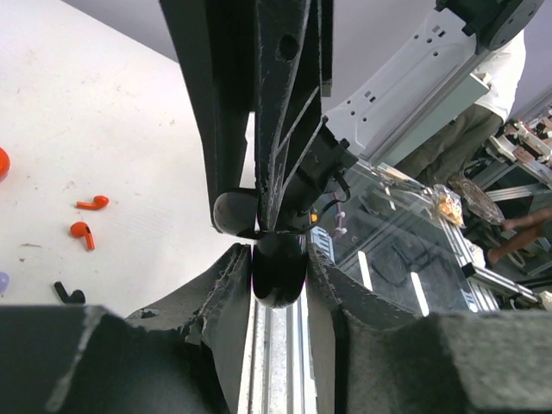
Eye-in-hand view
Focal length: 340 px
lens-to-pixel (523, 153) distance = 193.1 centimeters
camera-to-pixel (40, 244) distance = 31.4 centimeters
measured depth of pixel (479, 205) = 166.2 centimeters
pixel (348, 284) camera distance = 9.6 centimeters
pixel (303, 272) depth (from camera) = 13.0 centimeters
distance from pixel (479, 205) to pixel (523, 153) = 58.9 centimeters
